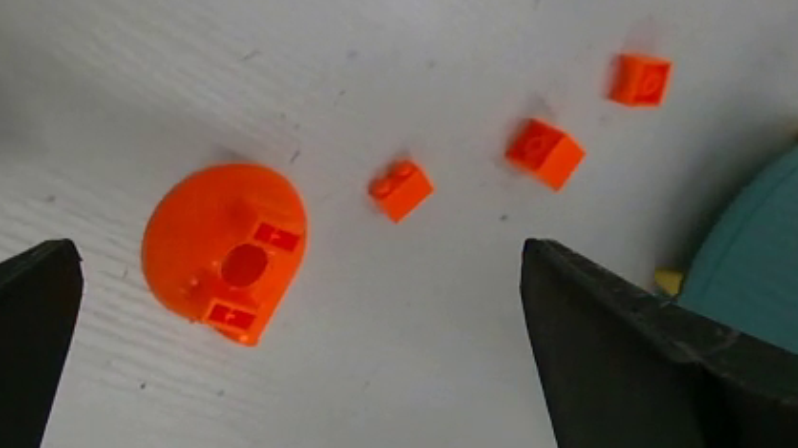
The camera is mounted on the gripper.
Q: To keep the tiny orange lego near <545, 153> from colliding with the rounded orange lego near <224, 244>, which sideways direction in the image should it not be moved, left or right?
[A] left
[B] right
A: [A]
Q: For a loop over y counting up from 0 in top-left-origin pixel coordinates, which is reached first, the tiny orange lego near <545, 153> or the rounded orange lego near <224, 244>?
[A] the tiny orange lego
[B] the rounded orange lego
A: [A]
Q: For a person facing the camera, which one is on their right, the tiny orange lego near <545, 153> or the rounded orange lego near <224, 244>?
[A] the rounded orange lego
[B] the tiny orange lego
A: [A]
